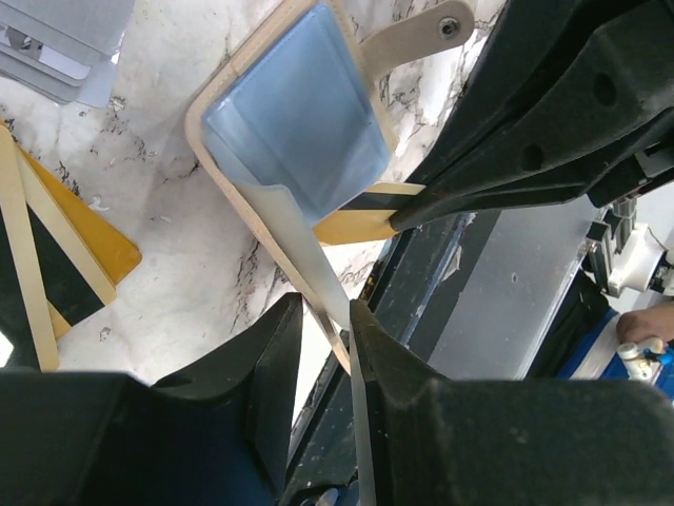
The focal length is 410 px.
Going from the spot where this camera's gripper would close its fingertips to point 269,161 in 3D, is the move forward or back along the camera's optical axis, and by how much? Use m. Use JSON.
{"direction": "forward", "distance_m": 0.033}

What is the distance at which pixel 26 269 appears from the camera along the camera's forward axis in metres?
0.130

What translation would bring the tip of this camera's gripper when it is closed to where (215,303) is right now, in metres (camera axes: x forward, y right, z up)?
(0.047, -0.053, -0.003)

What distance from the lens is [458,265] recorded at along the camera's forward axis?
1.211 feet

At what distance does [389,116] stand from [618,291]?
929 millimetres

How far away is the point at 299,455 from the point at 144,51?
27.8cm

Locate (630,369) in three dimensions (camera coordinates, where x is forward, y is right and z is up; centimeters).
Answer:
(88.7, 63.2, -24.2)

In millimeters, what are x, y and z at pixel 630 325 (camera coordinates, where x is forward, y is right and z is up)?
(923, 657, -152)

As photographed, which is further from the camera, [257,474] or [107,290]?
[107,290]

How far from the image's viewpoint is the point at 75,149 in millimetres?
133

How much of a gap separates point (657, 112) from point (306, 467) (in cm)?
31.4

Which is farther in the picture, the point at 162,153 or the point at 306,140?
the point at 306,140

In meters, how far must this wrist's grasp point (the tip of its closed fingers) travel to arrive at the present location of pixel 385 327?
0.184

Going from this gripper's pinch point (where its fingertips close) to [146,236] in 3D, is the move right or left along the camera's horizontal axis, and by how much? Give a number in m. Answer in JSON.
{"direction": "left", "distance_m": 0.069}

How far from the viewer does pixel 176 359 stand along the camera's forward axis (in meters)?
0.191

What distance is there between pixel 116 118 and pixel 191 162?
3.1cm

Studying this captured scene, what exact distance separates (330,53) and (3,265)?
0.146 meters

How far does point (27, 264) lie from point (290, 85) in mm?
117

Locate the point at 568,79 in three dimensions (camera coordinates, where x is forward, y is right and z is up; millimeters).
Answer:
(100, 56, 44)

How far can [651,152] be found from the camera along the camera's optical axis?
0.123 metres

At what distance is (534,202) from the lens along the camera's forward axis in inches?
6.86

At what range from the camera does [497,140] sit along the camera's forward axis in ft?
0.429

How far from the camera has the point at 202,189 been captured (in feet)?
0.558

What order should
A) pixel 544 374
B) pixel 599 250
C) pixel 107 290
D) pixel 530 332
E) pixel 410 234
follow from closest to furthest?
pixel 107 290 < pixel 410 234 < pixel 530 332 < pixel 599 250 < pixel 544 374

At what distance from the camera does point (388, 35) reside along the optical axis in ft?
0.618

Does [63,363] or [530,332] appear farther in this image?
[530,332]

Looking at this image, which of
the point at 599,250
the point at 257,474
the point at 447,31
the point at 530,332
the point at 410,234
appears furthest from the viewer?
the point at 599,250
